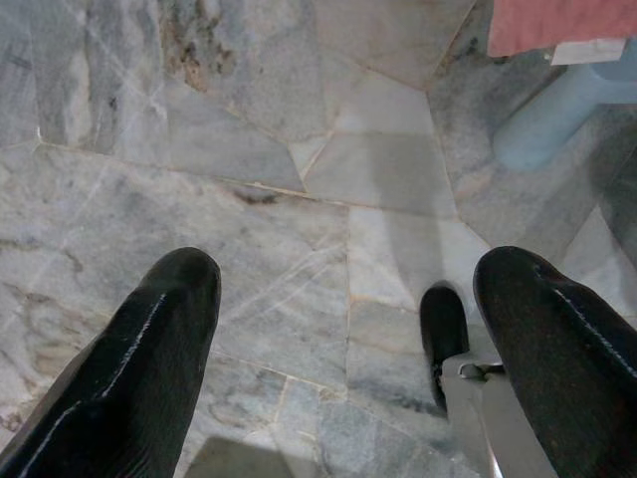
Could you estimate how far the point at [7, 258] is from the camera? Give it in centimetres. 85.0
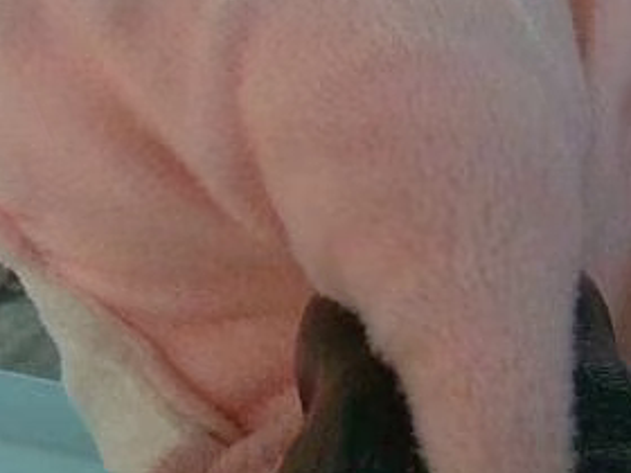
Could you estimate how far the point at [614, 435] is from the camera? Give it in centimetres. 5.9
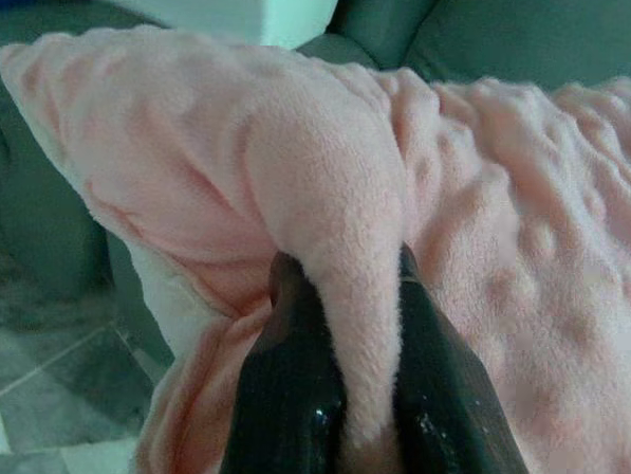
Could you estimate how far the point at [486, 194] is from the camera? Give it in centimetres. 11.9
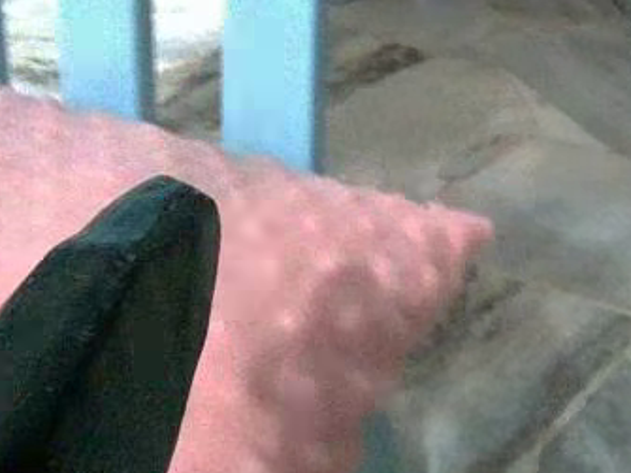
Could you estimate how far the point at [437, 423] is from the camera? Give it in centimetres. 78.8
